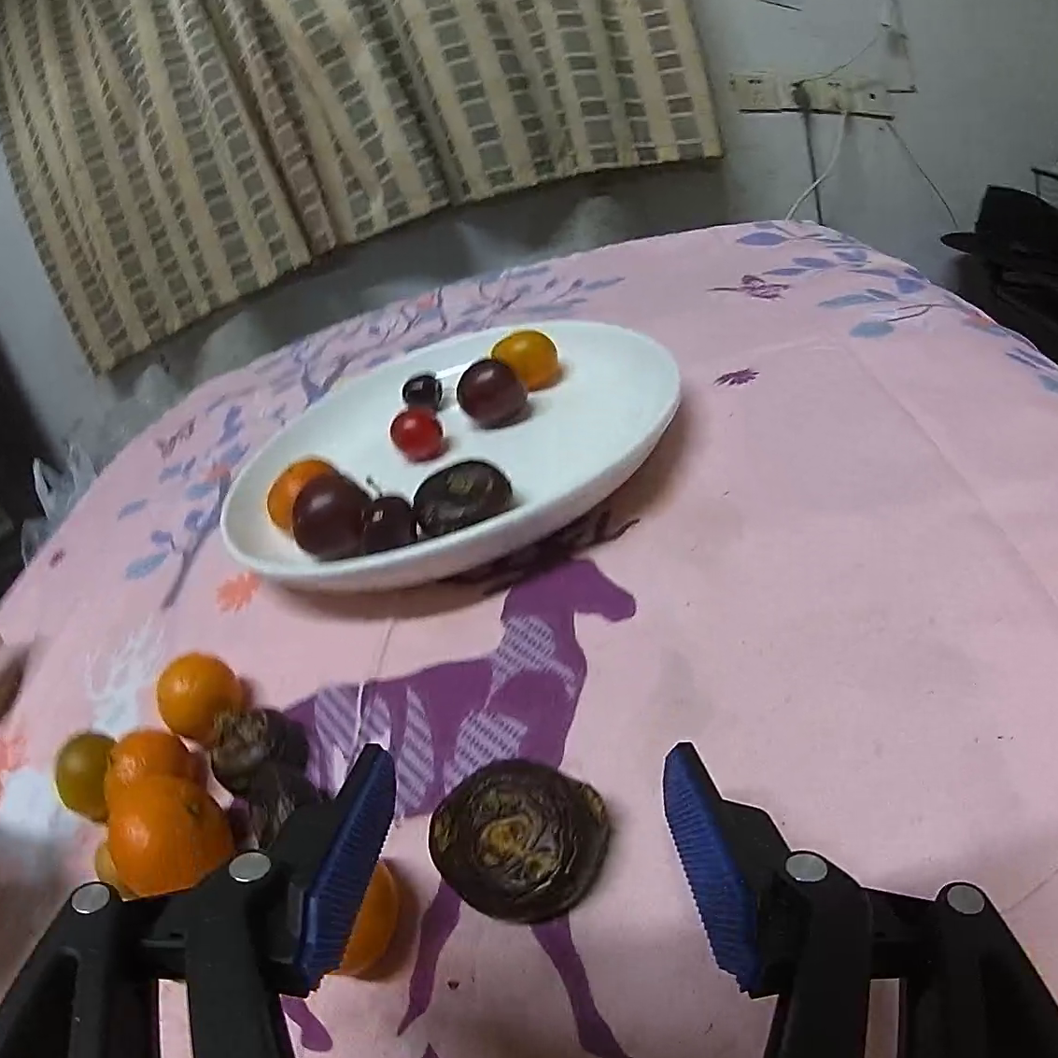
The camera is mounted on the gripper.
Input: Give me the width of the dark purple fruit seen at column 488, row 393, please. Tell me briefly.
Output: Maybe 0.035m.
Input: what is distance of the red cherry tomato seen at column 416, row 430 to the camera
Tell me briefly.
Output: Somewhere near 0.300m.
